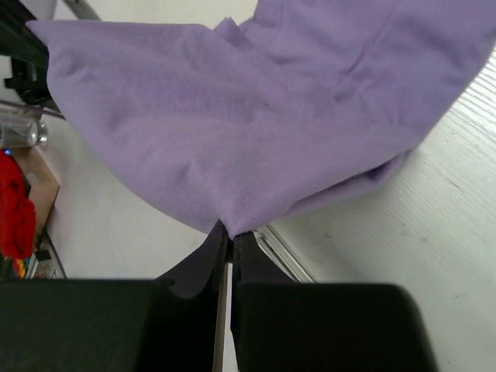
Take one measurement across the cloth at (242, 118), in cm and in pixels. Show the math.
Actual span ≈ 27.8 cm
Opposite edges: (80, 134), (457, 98)
Apparent span = sqrt((457 - 80)^2 + (134 - 98)^2) = 379 px
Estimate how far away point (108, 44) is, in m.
0.20
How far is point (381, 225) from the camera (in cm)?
27.7
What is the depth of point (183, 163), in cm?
15.5
